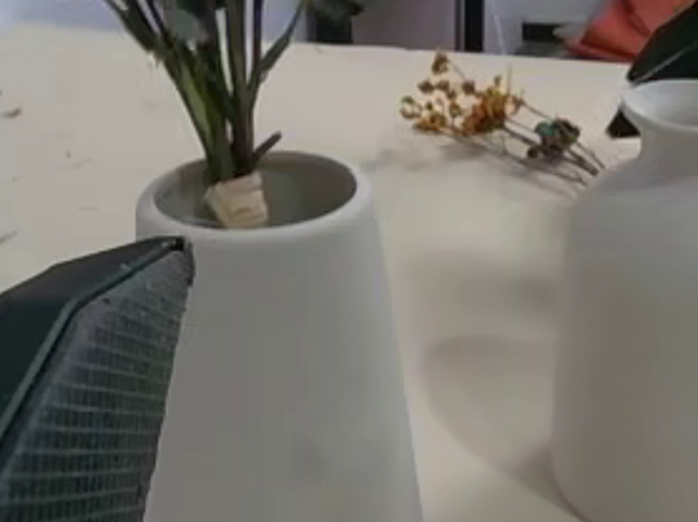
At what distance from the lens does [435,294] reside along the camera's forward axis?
47.2cm

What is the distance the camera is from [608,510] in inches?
12.49

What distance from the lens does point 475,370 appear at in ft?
1.354

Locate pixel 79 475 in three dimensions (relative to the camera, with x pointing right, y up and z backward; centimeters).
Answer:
(-2.0, -1.6, -7.5)

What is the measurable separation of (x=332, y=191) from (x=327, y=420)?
0.059 meters

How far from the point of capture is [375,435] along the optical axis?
9.64 inches

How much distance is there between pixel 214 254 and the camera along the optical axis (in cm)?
22.8

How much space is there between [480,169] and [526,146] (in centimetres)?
4.6

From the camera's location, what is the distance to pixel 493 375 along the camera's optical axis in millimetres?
408

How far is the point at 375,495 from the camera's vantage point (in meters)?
0.249

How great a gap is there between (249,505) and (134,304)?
168 millimetres

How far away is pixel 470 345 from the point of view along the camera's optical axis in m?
0.431

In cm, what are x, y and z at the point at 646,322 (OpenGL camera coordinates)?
(8.8, -1.8, -28.5)

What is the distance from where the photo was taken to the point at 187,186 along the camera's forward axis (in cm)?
25.5

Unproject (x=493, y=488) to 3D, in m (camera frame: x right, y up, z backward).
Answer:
(0.051, -0.080, -0.349)
